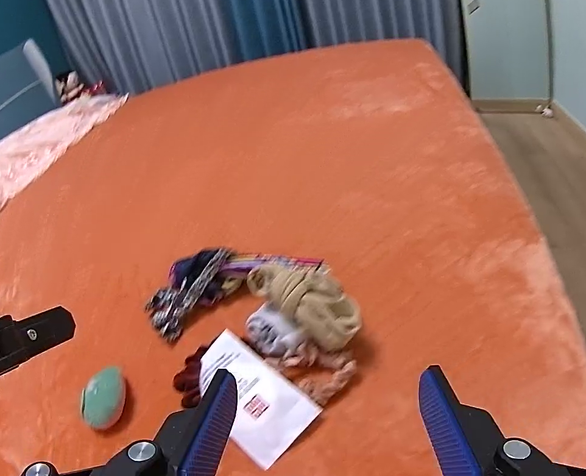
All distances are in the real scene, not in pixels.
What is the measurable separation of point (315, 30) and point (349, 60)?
82.1cm

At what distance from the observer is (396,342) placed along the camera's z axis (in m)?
0.330

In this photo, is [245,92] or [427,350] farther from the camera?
[245,92]

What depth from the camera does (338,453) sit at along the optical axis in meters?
0.261

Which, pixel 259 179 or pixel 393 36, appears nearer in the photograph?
pixel 259 179

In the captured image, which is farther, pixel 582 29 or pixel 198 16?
pixel 198 16

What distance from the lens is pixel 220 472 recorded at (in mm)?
270

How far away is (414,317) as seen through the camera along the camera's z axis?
1.138ft

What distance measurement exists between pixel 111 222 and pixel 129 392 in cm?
42.4

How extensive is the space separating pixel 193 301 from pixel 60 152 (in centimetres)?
135.9

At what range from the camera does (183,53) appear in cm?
202.1

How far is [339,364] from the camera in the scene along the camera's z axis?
315 millimetres

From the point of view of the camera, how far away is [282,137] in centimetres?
76.7

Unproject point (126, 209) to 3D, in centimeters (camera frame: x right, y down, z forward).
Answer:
(-33.7, -6.4, 71.4)

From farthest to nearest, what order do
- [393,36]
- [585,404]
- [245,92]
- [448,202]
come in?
[393,36], [245,92], [448,202], [585,404]

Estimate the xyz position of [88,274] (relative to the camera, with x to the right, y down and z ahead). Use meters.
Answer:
(-0.345, 0.052, 0.569)

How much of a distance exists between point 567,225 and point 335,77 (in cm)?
90.1

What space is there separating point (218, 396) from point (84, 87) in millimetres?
2737

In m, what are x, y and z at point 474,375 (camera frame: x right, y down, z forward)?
(0.154, 0.115, 0.280)

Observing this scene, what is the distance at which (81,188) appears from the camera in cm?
91.3

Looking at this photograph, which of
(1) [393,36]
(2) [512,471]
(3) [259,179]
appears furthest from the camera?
(1) [393,36]

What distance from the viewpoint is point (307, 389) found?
303 mm

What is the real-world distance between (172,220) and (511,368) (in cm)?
53.9
